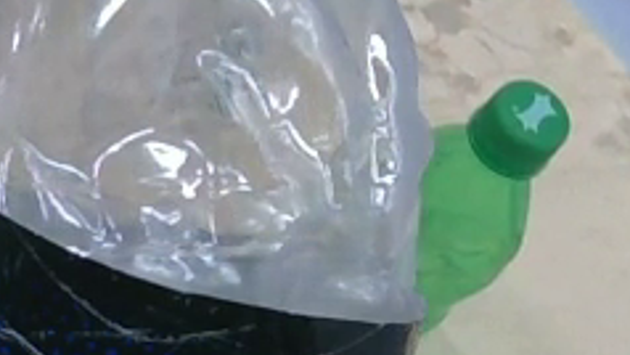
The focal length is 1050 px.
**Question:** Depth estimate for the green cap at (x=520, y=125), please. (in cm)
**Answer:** About 36 centimeters

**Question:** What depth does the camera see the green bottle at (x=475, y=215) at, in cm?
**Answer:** About 39 centimeters

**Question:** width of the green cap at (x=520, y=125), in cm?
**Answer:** About 3 centimeters

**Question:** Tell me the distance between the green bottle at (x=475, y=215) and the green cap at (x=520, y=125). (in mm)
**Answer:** About 43 millimeters

